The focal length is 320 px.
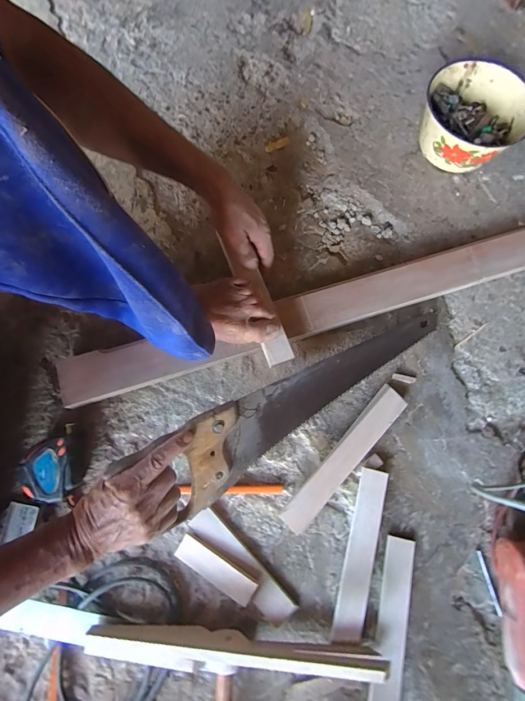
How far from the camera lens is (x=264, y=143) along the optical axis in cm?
61.7

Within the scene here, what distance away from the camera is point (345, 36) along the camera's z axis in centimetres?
68.8

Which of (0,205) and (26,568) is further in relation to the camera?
(26,568)

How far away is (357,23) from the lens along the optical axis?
0.70m

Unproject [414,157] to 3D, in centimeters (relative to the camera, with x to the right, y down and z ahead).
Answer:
(29.2, -37.0, 61.4)

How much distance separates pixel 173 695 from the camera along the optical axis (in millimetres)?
416

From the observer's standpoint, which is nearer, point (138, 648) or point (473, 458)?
point (138, 648)

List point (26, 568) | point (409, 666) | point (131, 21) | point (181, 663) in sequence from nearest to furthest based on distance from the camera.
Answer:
point (26, 568) → point (181, 663) → point (409, 666) → point (131, 21)

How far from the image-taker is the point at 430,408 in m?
0.50

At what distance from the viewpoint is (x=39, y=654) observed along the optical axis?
1.425ft

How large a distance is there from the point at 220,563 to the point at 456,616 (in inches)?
13.09

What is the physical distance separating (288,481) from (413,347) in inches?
11.52

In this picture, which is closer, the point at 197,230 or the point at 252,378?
the point at 252,378

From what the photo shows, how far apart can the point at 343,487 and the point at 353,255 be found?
0.39m

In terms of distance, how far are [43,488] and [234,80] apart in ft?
2.63

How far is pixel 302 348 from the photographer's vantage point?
1.698 ft

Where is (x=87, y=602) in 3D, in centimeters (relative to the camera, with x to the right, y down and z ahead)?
(-23.2, 33.5, 42.5)

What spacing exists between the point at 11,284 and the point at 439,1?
106.3 cm

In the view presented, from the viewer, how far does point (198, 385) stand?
0.51 m

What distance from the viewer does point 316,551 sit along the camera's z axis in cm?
45.2

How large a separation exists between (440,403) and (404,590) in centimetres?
26.8

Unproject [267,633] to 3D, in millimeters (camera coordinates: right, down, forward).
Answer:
(7, 375, 424)

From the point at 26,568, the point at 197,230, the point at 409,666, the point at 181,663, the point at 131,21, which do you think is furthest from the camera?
the point at 131,21
